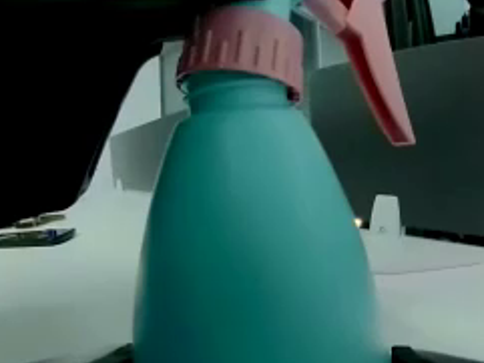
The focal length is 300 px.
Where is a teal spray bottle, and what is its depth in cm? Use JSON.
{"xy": [260, 353], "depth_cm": 5.7}
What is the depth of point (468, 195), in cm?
32.1
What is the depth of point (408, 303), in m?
0.221
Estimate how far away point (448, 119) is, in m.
0.323
